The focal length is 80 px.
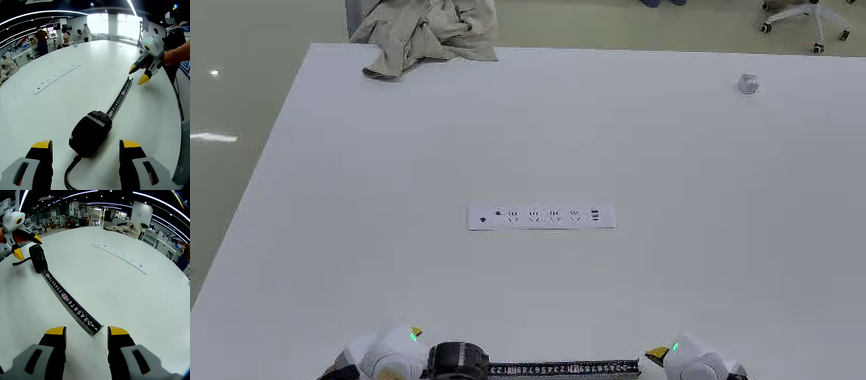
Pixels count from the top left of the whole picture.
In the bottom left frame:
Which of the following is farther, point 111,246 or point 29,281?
point 111,246

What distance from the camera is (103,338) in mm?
140

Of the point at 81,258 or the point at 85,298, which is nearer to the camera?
the point at 85,298

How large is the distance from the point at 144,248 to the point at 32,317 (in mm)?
748

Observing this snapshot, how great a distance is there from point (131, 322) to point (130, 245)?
521 mm

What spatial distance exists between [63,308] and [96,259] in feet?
0.710

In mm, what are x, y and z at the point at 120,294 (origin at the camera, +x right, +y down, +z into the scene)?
(69, 25, 215)

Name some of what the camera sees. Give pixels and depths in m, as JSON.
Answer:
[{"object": "blade", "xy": [66, 299], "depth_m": 0.173}, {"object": "case", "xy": [39, 257], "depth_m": 0.204}]

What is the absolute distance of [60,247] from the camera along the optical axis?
1.207ft

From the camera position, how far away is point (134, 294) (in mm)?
221

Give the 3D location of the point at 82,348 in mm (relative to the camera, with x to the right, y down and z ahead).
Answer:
(-20, 118, 122)

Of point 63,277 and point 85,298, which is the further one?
point 63,277

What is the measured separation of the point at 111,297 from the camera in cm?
20.7

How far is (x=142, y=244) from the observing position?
0.595 meters

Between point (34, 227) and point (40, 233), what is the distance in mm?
567

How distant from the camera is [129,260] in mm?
345

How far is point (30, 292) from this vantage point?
0.184 meters

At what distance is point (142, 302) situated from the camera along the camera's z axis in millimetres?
207
